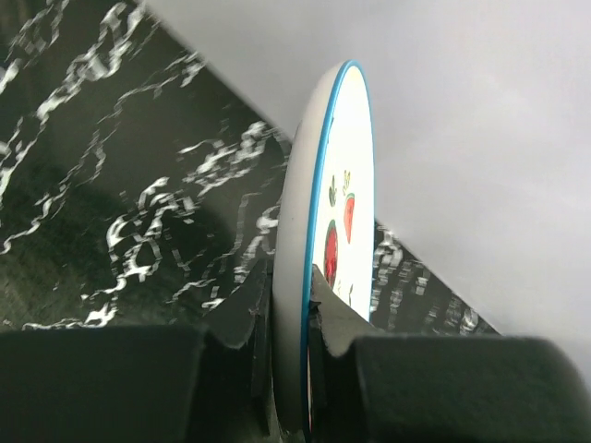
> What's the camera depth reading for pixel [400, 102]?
From the viewpoint of this photo, pixel [400, 102] is 29.9 centimeters away.
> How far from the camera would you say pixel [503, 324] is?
Along the camera's viewing axis, pixel [503, 324] is 58.8 centimeters out.
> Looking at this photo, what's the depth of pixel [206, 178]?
The scene depth at pixel [206, 178] is 36.2 centimeters.
